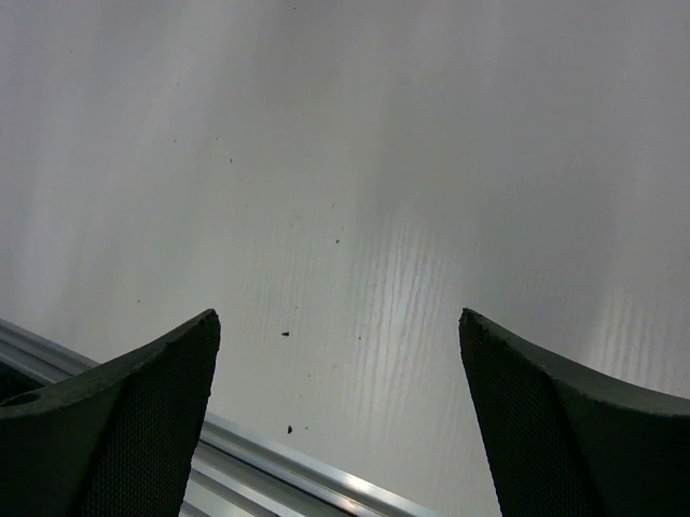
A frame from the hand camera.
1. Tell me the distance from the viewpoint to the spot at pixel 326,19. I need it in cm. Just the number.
30.5
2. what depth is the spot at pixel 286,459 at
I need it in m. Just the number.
0.307
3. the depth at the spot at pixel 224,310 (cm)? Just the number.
33.9
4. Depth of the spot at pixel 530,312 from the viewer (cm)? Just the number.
23.3
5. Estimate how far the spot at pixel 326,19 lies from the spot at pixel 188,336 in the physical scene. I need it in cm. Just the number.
27.3
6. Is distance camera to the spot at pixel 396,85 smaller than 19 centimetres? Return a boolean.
False
